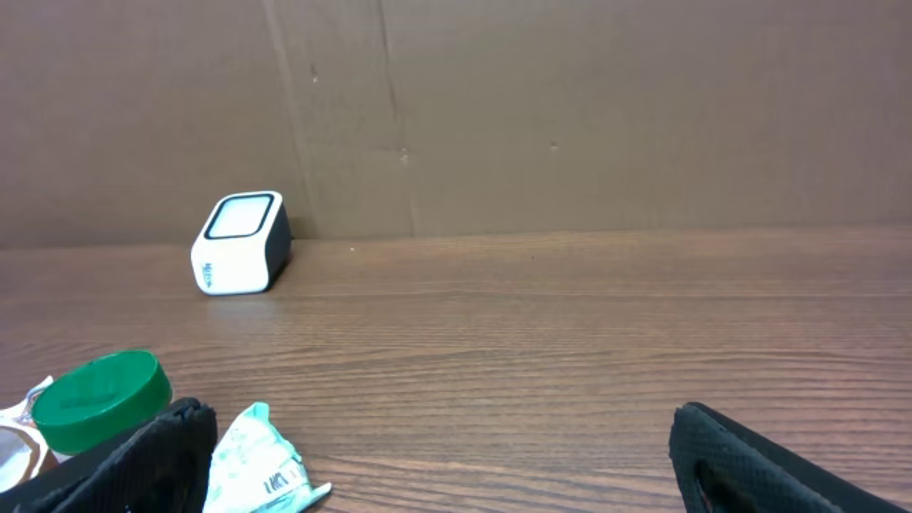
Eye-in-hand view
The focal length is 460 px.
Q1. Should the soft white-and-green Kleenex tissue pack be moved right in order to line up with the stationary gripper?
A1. yes

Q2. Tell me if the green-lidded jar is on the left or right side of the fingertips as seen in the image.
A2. left

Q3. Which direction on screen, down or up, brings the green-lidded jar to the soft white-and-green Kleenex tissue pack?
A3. down

